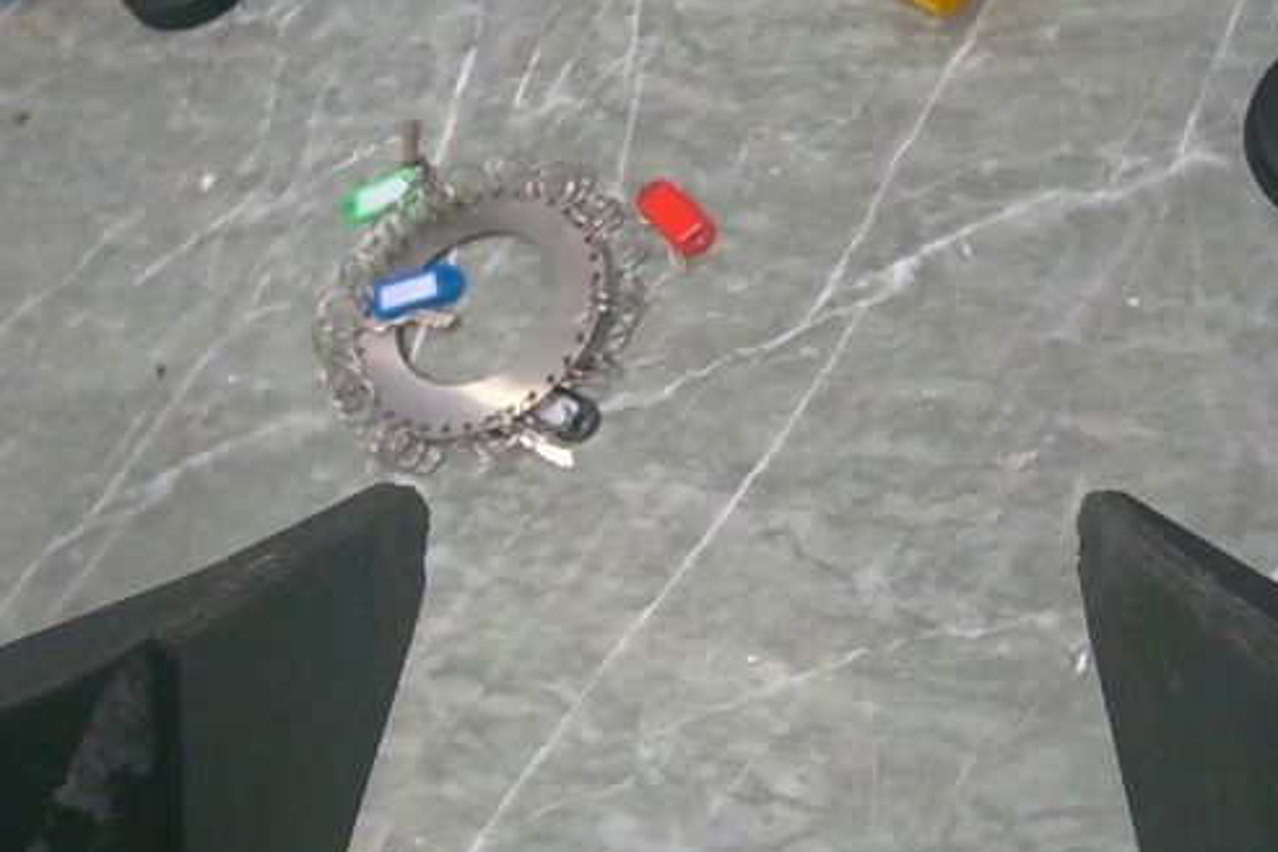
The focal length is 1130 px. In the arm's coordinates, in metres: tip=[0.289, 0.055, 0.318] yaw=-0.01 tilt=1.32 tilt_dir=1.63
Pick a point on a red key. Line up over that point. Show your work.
Red key: pixel (674, 214)
Going straight down, the gripper lands at: (981, 754)
Error right in the picture ≈ -0.131 m
Error up in the picture ≈ 0.253 m
Picture right, in the arm's axes = (cos(yaw), sin(yaw)) = (cos(-0.01), sin(-0.01)) = (1.000, -0.010)
Picture up, in the arm's axes = (-sin(yaw), cos(yaw)) = (0.010, 1.000)
Move = error right * picture right + error up * picture up = -0.131 * (1.000, -0.010) + 0.253 * (0.010, 1.000) = (-0.128, 0.254) m
New position = tip + move = (0.289, 0.055) + (-0.128, 0.254) = (0.161, 0.309) m
Distance to move = sqrt((-0.128)^2 + 0.254^2) = 0.284 m
Lined up before moving (within 0.02 m)? 0.284 >= 0.02, so no
